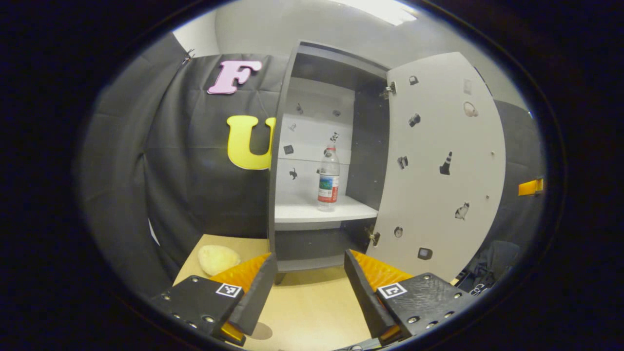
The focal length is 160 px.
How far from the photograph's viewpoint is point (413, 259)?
29.2cm

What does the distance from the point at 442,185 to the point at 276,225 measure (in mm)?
667

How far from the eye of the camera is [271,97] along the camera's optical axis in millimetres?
765

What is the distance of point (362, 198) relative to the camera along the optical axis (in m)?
0.62

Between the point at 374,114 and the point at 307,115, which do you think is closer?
the point at 374,114

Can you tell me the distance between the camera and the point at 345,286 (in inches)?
18.82

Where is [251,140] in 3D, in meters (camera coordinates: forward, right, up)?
(0.738, -0.306, 0.221)

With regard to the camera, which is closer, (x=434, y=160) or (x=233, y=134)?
(x=434, y=160)

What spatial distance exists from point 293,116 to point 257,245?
76.8 centimetres

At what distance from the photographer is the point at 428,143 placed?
0.30 m

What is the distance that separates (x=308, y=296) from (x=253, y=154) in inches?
29.93

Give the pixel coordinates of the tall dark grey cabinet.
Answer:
(332, 146)

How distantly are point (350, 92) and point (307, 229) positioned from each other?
2.748 feet

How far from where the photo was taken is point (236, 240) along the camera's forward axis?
75.0 centimetres

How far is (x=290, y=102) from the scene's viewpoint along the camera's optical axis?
62.8cm

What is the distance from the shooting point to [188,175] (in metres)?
0.64

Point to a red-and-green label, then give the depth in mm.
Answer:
(328, 179), 489 mm

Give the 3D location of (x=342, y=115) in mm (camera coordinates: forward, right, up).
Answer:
(708, 158, 359)

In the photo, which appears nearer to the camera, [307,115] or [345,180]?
[307,115]

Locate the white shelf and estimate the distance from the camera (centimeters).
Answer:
(317,213), 47.0 centimeters
